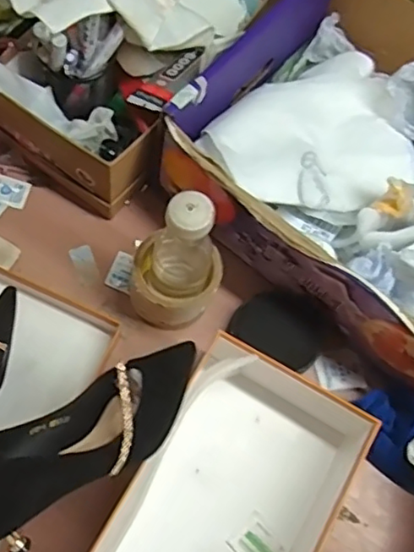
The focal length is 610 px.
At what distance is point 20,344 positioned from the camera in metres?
0.62

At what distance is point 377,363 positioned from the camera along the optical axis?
2.192ft

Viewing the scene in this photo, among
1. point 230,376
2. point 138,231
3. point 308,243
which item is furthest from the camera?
point 138,231

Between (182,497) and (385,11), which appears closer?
(182,497)

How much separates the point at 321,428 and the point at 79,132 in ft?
1.37

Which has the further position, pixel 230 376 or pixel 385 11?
pixel 385 11

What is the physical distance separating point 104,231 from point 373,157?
317mm

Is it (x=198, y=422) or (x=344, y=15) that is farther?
(x=344, y=15)

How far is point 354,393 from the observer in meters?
0.67

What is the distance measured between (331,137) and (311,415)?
0.32m

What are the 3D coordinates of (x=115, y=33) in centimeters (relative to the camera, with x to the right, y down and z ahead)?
(-10.0, -26.1, 65.0)

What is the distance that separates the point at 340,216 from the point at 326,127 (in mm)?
116

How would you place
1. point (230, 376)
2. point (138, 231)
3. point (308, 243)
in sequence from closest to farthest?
point (308, 243) < point (230, 376) < point (138, 231)

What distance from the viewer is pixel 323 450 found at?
637 millimetres

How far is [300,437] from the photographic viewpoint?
64.0 cm

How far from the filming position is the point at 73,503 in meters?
0.57

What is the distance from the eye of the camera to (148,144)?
64.2cm

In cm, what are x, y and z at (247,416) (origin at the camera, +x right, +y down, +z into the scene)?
(4.0, 14.6, 63.8)

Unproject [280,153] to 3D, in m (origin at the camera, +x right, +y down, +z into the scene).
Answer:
(0.075, -0.129, 0.661)

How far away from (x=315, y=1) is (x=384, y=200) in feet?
0.81

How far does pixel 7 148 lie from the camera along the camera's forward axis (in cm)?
71.0

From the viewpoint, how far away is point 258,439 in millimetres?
634

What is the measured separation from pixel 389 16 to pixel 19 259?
516 millimetres
